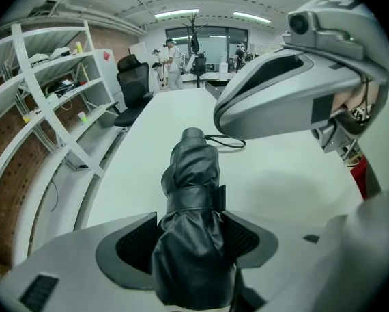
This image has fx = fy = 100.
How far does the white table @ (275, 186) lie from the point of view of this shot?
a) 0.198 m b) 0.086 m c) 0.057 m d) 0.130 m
d
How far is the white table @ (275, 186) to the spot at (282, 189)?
0.013 m.
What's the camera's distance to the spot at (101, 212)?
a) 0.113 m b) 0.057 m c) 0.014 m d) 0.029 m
a
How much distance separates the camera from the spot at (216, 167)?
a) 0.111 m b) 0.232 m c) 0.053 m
a
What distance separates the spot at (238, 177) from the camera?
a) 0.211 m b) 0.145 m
b
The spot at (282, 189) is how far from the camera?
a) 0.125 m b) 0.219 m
a
